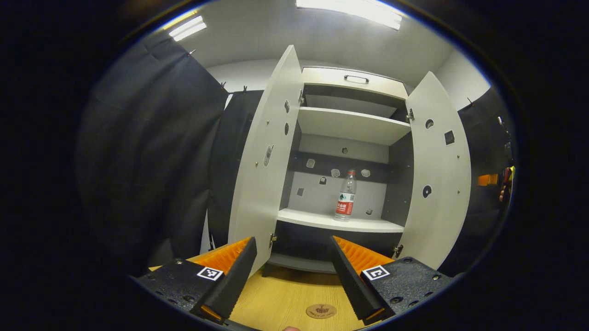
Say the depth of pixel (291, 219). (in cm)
It's roughly 46 cm from the lens.
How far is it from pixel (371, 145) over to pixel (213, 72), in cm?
Approximately 214 cm.
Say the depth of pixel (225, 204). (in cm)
Somewhere near 96 cm.
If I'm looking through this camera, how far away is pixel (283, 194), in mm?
Approximately 590 mm.
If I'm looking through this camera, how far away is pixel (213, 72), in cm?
About 138 cm from the camera.
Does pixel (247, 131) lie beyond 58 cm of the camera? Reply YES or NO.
YES
